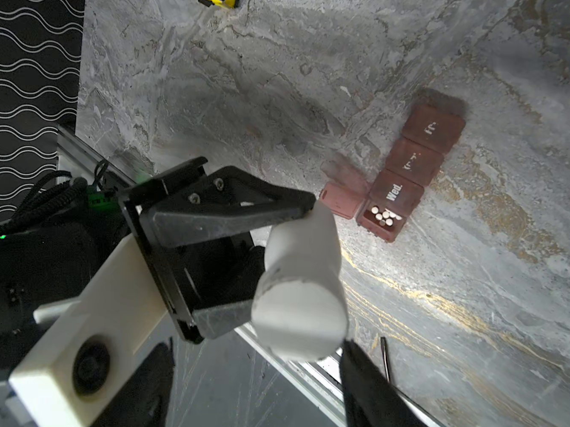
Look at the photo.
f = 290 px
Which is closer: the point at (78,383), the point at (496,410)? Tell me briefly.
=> Going with the point at (78,383).
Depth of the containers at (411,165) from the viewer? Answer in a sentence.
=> It's about 25.6 centimeters away.
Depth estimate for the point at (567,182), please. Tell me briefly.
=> Depth: 23.3 centimeters.
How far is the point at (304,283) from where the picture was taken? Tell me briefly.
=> Somewhere near 9.2 centimeters.
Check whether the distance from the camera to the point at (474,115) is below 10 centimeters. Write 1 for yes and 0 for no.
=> 0
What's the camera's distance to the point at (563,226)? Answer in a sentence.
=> The camera is 23.9 centimeters from the point at (563,226).
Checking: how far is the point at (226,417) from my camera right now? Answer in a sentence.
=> I'd say 45.2 centimeters.
